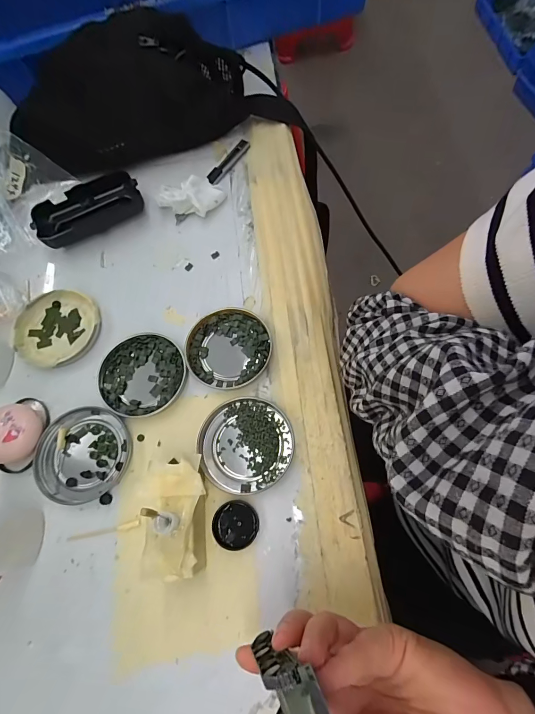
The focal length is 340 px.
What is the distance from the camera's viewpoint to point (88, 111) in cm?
39.1

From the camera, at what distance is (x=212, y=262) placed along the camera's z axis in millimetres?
369

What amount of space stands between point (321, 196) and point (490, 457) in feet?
3.83

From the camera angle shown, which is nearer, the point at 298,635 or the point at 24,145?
the point at 298,635

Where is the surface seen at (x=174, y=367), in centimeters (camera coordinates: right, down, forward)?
(-8.3, 1.2, 31.8)

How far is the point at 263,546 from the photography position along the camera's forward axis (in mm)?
260

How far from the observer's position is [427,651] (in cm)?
17.1

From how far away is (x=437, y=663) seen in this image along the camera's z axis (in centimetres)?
16.6

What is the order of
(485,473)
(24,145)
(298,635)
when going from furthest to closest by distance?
(24,145) > (298,635) > (485,473)

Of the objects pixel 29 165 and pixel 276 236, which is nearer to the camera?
pixel 276 236

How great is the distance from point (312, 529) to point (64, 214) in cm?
40.8

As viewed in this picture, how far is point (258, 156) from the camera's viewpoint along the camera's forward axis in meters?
0.41

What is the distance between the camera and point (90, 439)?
0.31m

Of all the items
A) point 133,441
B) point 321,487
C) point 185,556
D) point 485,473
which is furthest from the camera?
point 133,441

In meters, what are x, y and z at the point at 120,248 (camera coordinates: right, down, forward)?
(-0.155, -0.113, 0.388)

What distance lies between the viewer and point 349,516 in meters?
0.26

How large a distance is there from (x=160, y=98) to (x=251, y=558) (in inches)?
18.23

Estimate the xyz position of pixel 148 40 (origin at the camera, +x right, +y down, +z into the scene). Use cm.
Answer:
(-10.9, -29.5, 35.1)

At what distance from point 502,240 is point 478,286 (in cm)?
2.6

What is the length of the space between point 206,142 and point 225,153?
0.03 meters

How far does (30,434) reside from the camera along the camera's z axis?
0.986 ft

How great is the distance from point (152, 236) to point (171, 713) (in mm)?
415

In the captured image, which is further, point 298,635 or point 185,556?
point 185,556
